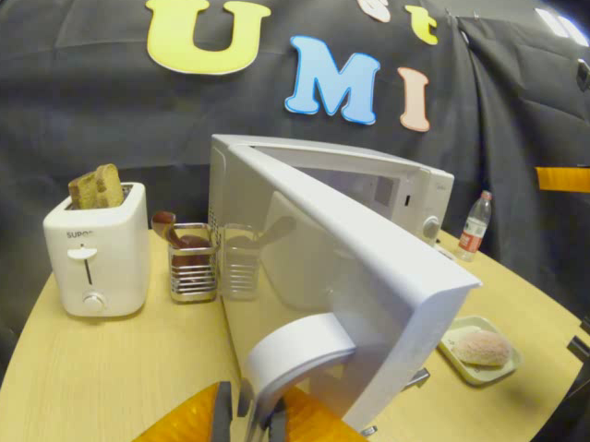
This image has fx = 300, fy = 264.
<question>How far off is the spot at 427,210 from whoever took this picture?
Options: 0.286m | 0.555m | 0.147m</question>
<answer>0.555m</answer>
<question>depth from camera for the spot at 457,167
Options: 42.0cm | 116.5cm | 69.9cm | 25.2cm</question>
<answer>116.5cm</answer>
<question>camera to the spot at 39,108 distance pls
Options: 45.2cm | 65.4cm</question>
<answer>45.2cm</answer>
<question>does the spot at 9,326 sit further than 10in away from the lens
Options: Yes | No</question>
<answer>Yes</answer>
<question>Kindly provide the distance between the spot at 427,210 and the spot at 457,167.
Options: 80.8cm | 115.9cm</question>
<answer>80.8cm</answer>
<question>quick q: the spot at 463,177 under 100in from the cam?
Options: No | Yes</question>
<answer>Yes</answer>
